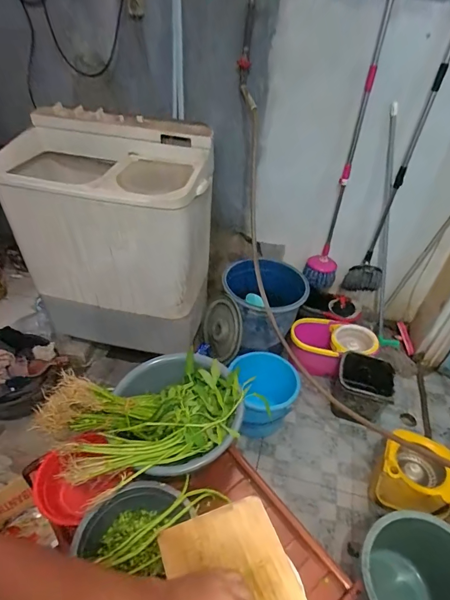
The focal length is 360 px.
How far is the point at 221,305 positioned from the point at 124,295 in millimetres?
469

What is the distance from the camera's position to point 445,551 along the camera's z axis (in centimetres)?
104.1

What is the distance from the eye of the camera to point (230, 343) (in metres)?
1.69

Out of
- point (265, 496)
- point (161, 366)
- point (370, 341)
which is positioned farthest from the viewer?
point (370, 341)

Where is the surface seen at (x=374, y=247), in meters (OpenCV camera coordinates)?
(0.805, -0.264, 1.961)

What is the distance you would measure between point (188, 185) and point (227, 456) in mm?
918

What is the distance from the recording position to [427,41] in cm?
151.3

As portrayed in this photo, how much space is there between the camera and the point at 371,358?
1.68 meters

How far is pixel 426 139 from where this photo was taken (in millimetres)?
1734

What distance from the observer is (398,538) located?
3.685ft

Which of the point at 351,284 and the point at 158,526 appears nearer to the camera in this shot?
the point at 158,526

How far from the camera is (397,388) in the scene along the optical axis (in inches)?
71.60

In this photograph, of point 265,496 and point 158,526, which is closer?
point 158,526

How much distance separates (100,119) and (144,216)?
0.41 m

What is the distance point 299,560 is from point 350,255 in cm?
162.9

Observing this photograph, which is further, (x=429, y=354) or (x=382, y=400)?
(x=429, y=354)

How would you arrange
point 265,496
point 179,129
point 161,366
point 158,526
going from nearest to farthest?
point 158,526, point 265,496, point 161,366, point 179,129

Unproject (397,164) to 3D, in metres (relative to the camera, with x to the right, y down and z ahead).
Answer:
(0.803, -0.611, 1.744)

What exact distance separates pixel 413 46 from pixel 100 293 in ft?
5.24

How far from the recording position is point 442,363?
1.86 m

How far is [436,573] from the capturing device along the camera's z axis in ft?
3.41

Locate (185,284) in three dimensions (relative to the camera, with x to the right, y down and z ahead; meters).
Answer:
(-0.171, -0.052, 1.569)

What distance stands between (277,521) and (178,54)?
2090mm
